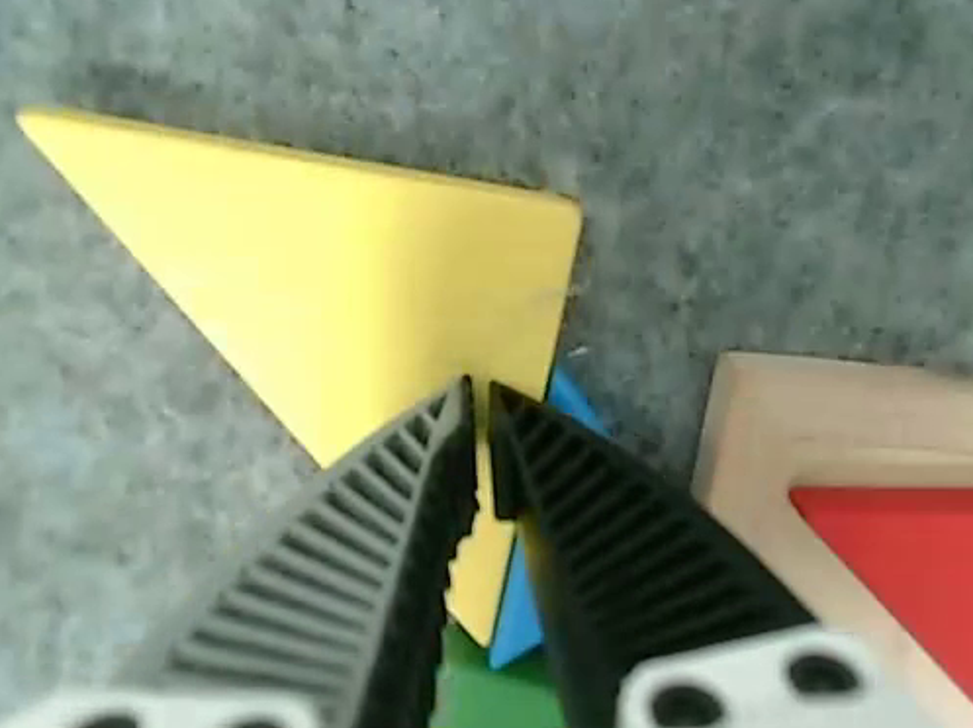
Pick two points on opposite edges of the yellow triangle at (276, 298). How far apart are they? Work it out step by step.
Real size ≈ 3.3 cm
Edge pixels: (260, 396), (302, 153)
Apparent size = √((302 − 260)² + (396 − 153)²) = 247 px
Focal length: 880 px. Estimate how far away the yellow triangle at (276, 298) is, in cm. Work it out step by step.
Depth = focal length × real size / apparent size = 880 × 3.3 / 247 = 11.8 cm
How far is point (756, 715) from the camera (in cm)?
7.0
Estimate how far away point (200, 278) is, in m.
0.11
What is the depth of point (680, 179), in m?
0.11
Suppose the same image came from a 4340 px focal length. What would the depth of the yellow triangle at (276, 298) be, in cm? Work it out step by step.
Depth = focal length × real size / apparent size = 4340 × 3.3 / 247 = 58.0 cm
